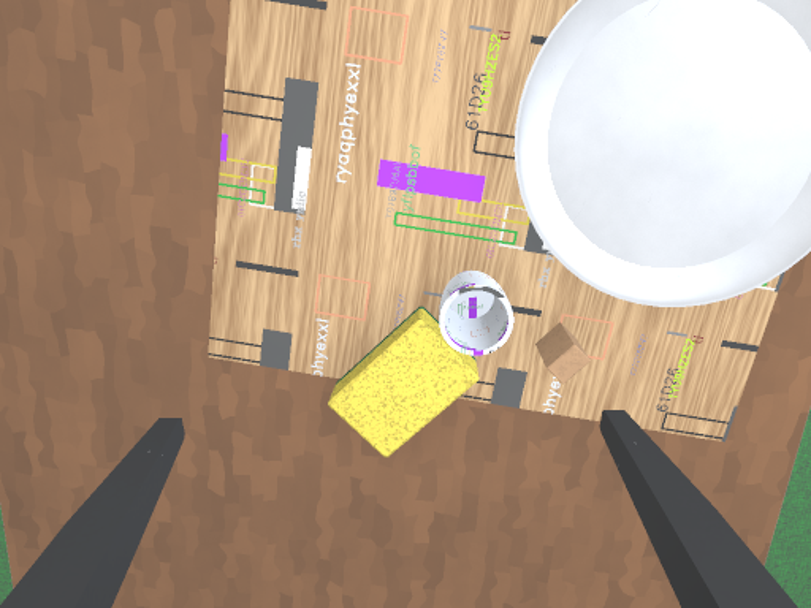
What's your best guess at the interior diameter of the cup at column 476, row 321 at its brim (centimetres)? 4
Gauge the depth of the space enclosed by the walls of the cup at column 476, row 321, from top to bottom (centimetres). 6
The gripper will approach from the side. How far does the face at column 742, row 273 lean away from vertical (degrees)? 57
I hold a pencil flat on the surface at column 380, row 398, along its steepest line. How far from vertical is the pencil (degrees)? 90
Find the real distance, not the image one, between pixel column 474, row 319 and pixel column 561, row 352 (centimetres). 7
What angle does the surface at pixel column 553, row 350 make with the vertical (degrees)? 1
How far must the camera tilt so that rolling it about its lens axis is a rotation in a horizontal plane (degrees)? 17
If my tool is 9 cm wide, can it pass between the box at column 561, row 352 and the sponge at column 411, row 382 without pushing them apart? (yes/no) no
